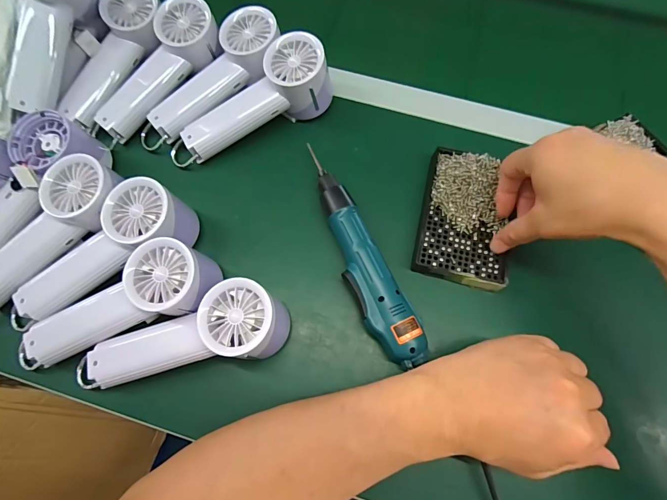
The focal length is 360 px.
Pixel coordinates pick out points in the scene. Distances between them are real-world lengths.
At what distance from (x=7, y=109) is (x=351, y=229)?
0.37m

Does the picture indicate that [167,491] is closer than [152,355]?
Yes

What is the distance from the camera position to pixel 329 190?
0.36 meters

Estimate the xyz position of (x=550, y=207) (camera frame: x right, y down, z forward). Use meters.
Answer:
(0.165, -0.032, 0.276)

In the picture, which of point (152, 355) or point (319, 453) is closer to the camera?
point (319, 453)

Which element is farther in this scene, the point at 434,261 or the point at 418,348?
the point at 434,261

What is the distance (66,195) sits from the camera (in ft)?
1.08

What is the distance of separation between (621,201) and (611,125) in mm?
220

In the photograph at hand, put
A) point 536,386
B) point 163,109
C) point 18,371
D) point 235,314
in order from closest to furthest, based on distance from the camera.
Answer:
1. point 536,386
2. point 235,314
3. point 18,371
4. point 163,109

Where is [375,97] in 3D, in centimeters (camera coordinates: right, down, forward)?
(5.0, -17.9, 42.9)

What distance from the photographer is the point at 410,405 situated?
0.825 ft

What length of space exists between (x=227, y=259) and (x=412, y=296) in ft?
0.63

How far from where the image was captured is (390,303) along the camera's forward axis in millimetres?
323

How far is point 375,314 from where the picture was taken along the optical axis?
321 millimetres

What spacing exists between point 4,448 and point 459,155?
54.0 centimetres

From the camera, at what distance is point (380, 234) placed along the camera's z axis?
0.39 meters

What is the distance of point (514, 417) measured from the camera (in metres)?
0.23

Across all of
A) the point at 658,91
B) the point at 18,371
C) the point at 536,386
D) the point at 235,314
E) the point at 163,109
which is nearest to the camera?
the point at 536,386

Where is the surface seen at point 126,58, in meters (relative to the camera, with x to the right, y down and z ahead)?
(-0.234, -0.215, 0.411)

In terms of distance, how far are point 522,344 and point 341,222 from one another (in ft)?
0.60

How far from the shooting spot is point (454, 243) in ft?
1.19

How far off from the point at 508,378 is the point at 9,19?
0.58 metres

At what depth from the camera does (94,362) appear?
309 millimetres
